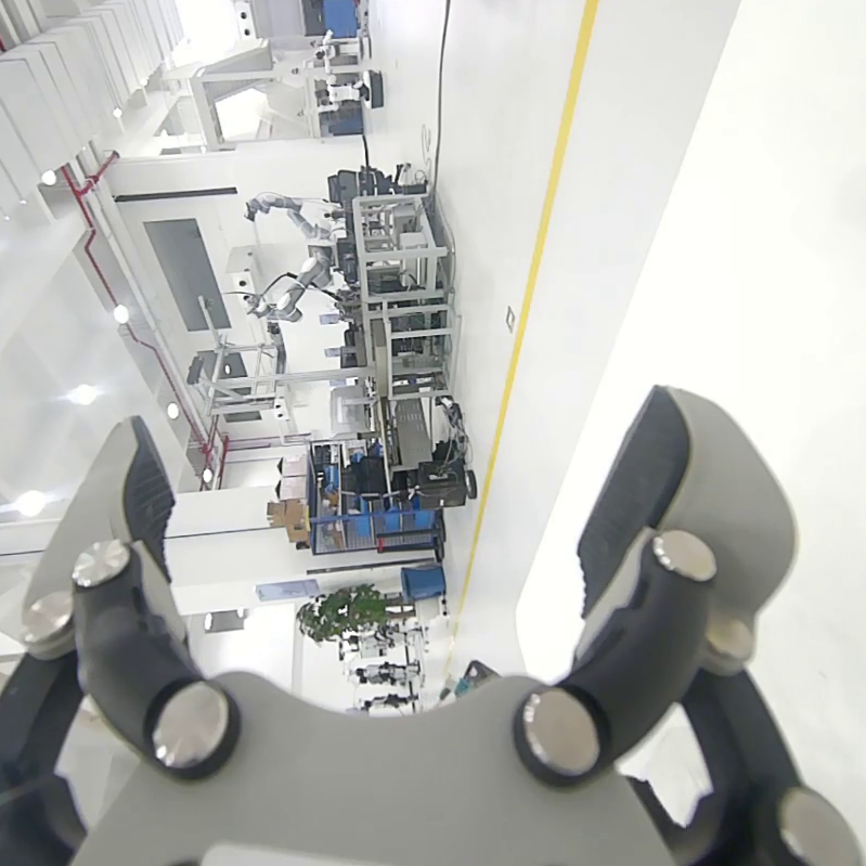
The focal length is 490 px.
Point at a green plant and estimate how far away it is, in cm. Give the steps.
Location: (356, 607)
Endpoints: (300, 626), (384, 598)
Apparent size = √((384 - 300)² + (626 - 598)²) = 89 px
True size ≈ 107.2 cm
Distance from the camera = focal length × true size / apparent size = 490 × 107.2 / 89 = 590.2 cm
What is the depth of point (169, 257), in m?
6.84
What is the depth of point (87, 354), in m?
5.89
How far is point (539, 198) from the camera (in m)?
2.21
